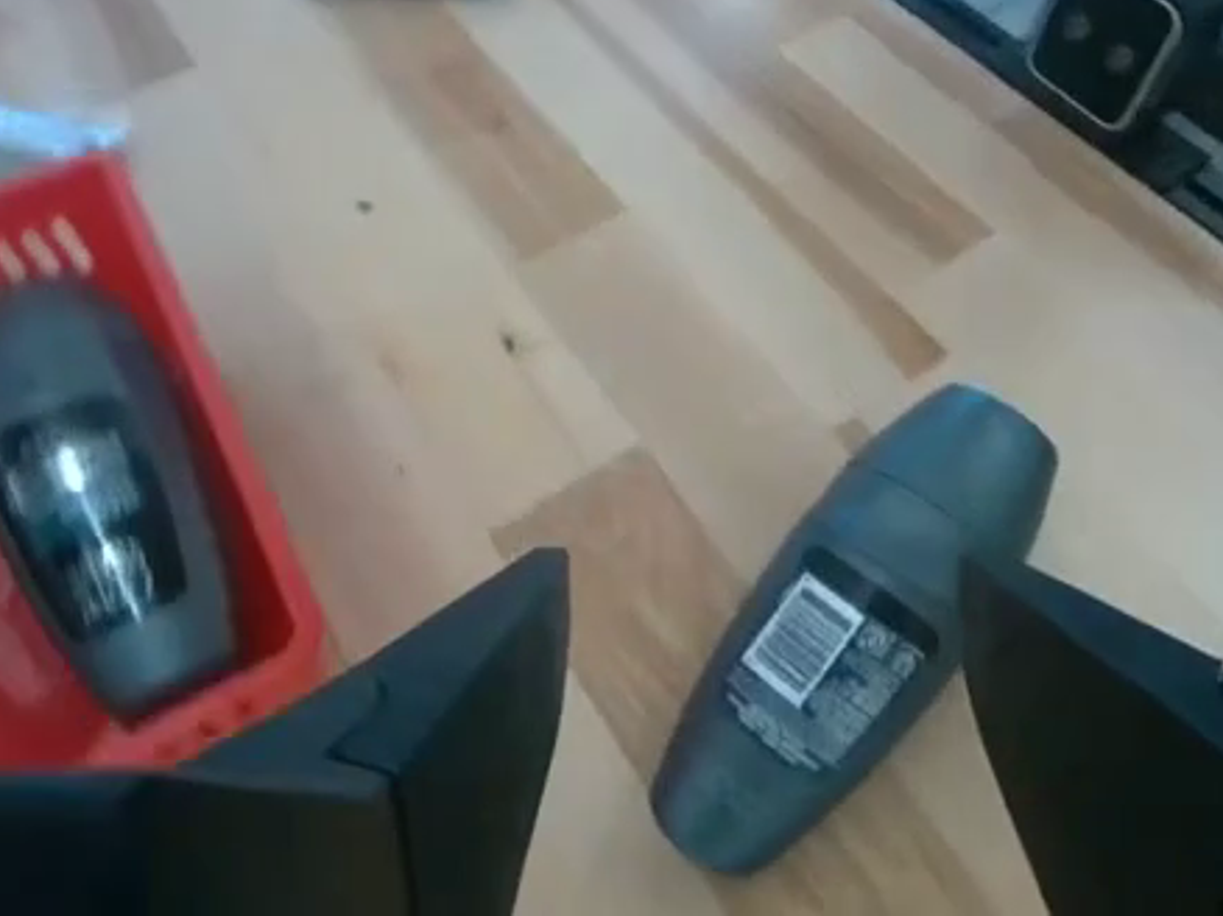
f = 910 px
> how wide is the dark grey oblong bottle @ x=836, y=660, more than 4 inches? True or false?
false
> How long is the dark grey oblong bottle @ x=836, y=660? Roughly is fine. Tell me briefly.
Best guess, 4 inches.
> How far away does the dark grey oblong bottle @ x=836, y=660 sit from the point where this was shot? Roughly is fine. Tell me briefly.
7 inches, roughly.
